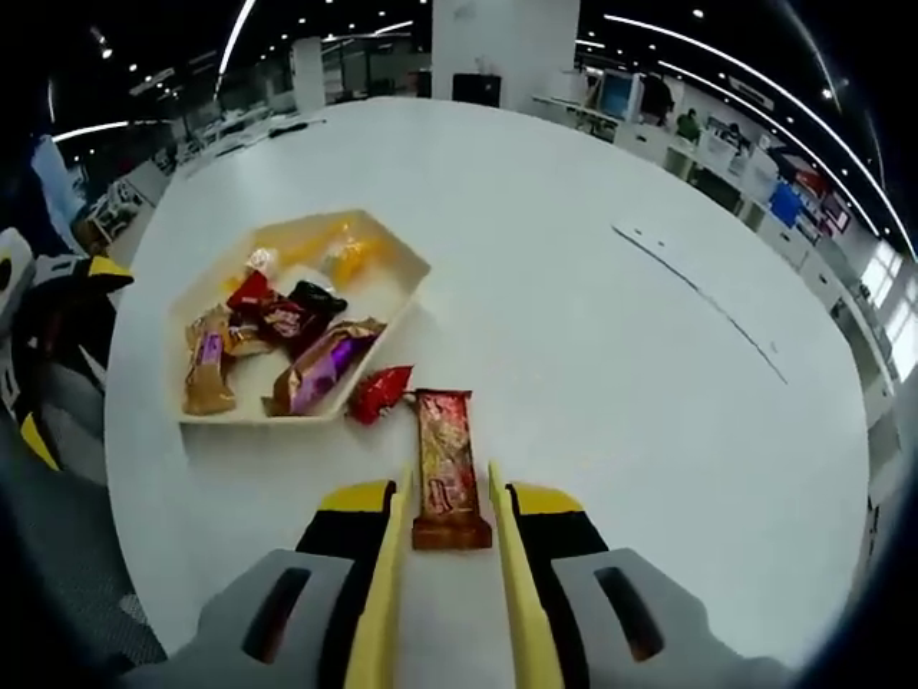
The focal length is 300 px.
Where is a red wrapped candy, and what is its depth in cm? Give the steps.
Location: (377, 391)
Edges: (352, 417), (405, 364)
Span in the image = √((405 - 352)² + (417 - 364)²) = 75 px
Physical span ≈ 4.1 cm
Depth = focal length · physical span / span in the image = 300 · 4.1 / 75 = 16.4 cm
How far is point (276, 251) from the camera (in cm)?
21.6
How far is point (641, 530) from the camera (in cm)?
12.3
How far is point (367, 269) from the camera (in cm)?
21.9
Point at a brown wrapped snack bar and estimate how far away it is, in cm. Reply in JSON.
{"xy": [448, 464], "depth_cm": 14.4}
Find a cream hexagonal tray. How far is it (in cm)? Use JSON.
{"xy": [400, 263], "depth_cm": 21.0}
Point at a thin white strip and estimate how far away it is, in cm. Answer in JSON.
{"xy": [703, 297], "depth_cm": 24.7}
